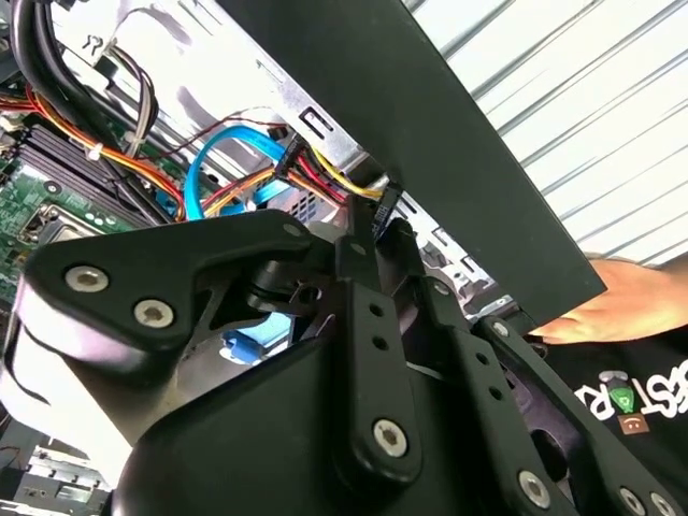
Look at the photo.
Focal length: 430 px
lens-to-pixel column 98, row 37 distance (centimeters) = 21.5
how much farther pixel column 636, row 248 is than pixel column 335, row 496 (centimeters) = 36.3
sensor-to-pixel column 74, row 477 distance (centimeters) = 38.4
